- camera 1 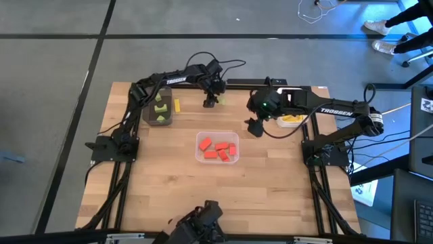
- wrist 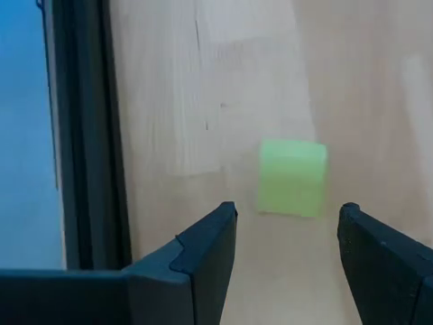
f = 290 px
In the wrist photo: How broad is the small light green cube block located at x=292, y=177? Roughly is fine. 3 cm
